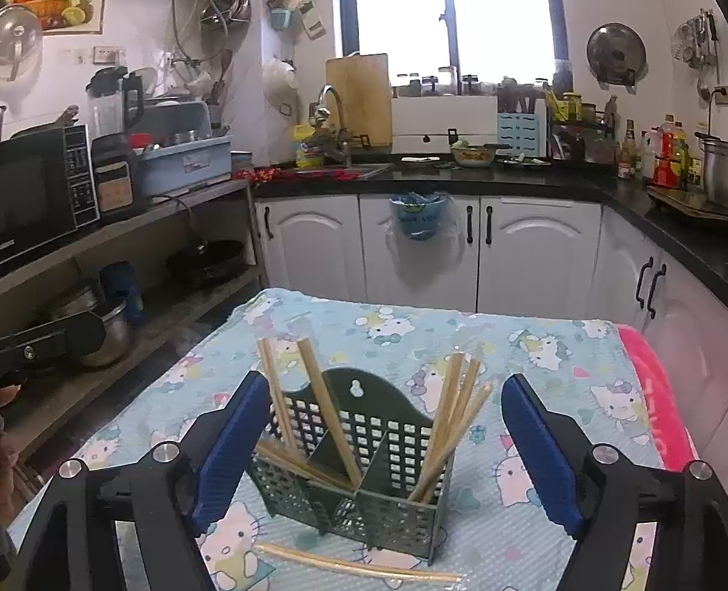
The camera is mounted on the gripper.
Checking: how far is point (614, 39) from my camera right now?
99.7 cm.
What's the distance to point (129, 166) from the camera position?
79.9 cm.
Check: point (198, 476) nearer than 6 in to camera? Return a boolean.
True
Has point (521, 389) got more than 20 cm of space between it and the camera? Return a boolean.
False
